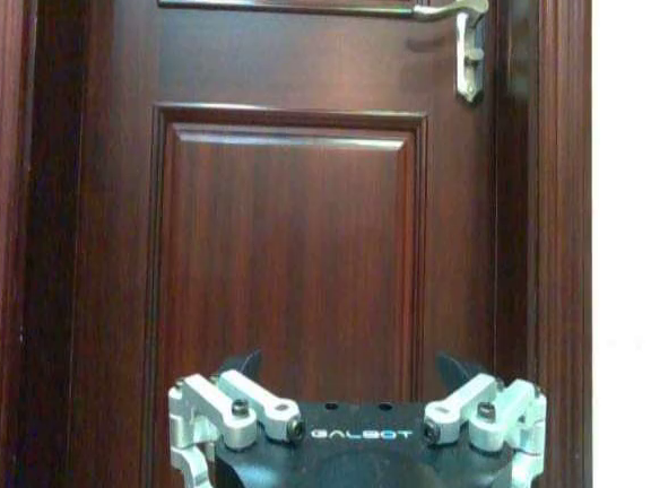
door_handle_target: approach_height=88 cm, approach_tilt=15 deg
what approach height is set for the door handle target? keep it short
88 cm
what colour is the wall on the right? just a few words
White
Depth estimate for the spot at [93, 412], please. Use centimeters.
The spot at [93, 412] sits about 59.8 centimetres away.
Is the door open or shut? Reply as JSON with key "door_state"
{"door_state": "shut"}
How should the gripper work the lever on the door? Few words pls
Grip the lever, press down gently
